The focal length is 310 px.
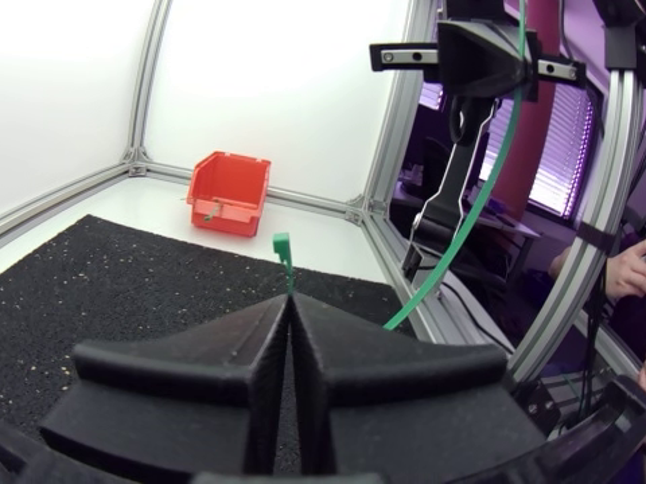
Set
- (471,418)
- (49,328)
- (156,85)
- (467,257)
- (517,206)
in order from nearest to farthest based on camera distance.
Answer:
1. (471,418)
2. (49,328)
3. (156,85)
4. (467,257)
5. (517,206)

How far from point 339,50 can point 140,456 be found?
2.886ft

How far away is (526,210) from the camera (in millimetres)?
2764

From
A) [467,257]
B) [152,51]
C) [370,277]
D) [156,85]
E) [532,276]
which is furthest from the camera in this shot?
[532,276]

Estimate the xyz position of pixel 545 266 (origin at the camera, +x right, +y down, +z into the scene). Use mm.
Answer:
(2403, 311, 2636)

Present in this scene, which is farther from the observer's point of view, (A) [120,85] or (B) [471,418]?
(A) [120,85]

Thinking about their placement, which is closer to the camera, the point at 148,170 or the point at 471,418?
the point at 471,418

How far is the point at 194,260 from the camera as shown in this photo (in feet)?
1.45

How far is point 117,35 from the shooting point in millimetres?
484

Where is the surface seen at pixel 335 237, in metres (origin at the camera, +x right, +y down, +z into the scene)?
(0.031, -0.011, 0.725)

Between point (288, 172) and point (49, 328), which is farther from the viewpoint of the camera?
point (288, 172)

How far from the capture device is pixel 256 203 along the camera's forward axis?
0.74 meters

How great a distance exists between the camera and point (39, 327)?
0.691 ft

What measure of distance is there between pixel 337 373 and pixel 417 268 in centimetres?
47.9

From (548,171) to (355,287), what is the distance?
345.4 centimetres

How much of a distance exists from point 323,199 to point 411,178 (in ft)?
3.49

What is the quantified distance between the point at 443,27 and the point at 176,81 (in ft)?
2.64

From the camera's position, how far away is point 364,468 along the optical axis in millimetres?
31

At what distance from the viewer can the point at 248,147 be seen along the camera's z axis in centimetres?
80.0

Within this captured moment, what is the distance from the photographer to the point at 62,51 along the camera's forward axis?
33.1 cm

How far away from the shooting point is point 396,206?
4.723 feet

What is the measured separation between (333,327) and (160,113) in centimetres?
89.9

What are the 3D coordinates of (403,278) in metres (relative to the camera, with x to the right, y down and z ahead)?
(0.143, 0.066, 0.528)
